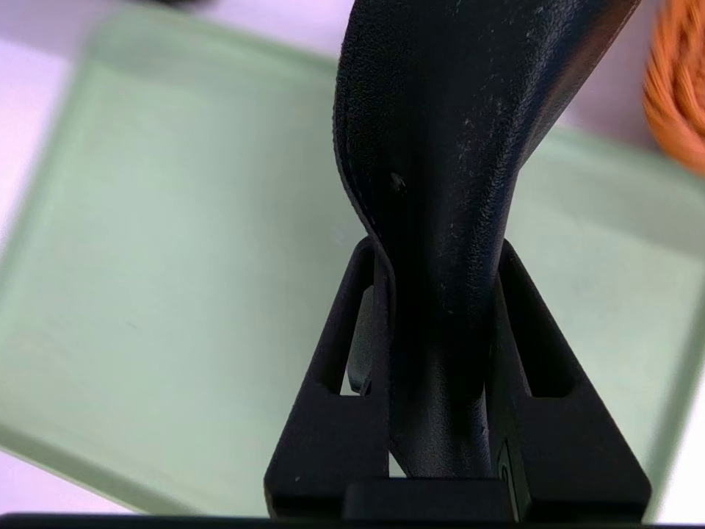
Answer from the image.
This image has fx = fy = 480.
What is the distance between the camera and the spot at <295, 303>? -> About 271 millimeters.
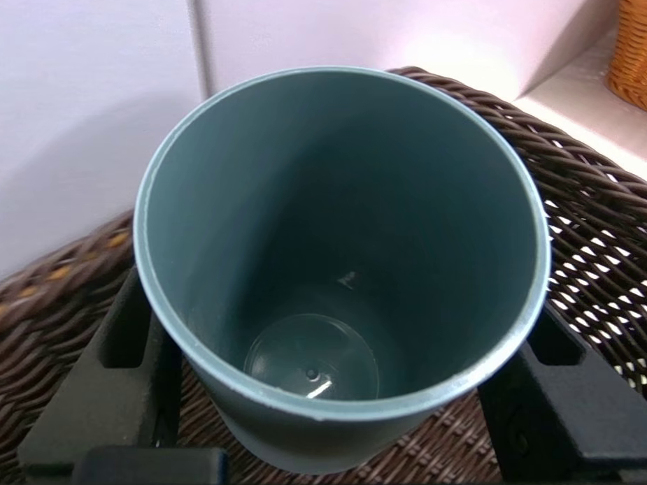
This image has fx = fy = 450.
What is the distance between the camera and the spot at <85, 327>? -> About 145 millimeters.
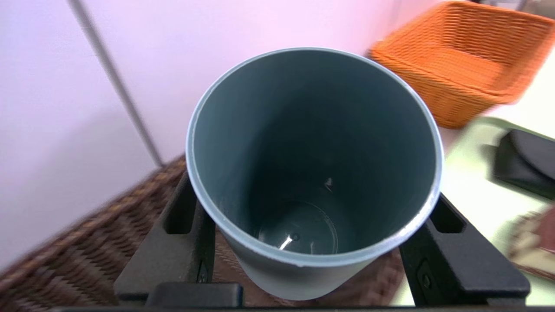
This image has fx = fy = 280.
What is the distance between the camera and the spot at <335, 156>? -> About 131 millimeters.
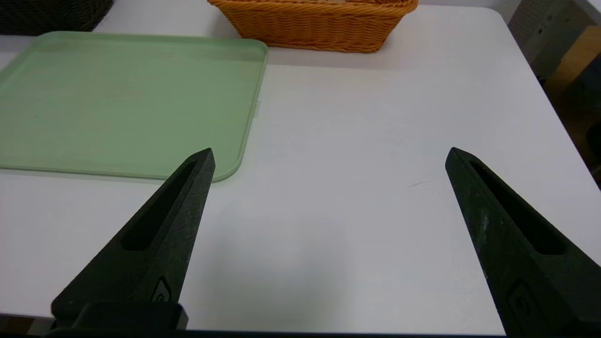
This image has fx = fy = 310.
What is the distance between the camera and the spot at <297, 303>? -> About 266 millimeters.
